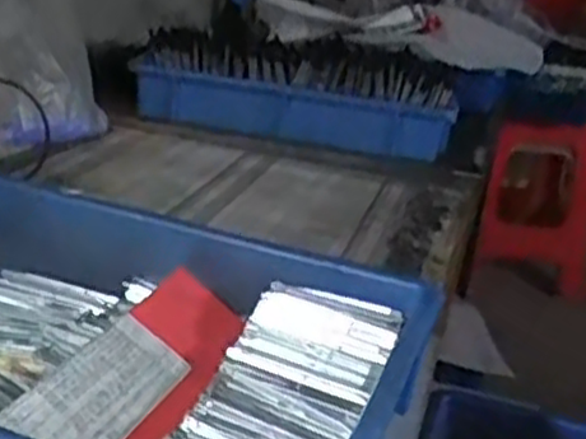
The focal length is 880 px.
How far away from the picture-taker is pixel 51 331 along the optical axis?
0.591 m

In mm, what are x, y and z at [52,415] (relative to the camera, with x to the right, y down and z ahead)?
(-126, 103, 458)

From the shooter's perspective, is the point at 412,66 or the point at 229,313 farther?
the point at 412,66

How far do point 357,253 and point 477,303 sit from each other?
1544mm

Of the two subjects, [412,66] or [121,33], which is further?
[121,33]

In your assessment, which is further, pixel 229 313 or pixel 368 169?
pixel 368 169

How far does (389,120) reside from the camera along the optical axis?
1.188 metres

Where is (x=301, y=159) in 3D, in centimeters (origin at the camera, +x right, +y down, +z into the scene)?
(1.1, -7.7, 113.2)

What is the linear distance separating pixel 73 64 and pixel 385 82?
1.424 ft

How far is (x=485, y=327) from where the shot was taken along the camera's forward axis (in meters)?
2.371

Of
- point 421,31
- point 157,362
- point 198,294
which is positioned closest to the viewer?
point 157,362

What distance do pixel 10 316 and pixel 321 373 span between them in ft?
0.743

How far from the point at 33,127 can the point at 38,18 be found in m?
0.147

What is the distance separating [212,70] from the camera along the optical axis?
1227mm

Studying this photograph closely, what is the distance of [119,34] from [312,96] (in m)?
0.493

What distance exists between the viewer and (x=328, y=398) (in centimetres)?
51.5

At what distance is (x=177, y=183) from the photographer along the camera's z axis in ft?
3.106

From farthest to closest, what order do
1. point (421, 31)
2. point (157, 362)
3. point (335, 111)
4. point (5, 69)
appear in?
point (421, 31), point (335, 111), point (5, 69), point (157, 362)

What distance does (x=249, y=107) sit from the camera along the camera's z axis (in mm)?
1220

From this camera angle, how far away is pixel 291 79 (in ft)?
4.060

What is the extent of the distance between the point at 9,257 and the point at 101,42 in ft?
2.959

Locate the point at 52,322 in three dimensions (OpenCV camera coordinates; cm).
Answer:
(-16.7, 7.2, 60.4)

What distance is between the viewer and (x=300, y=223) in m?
0.932
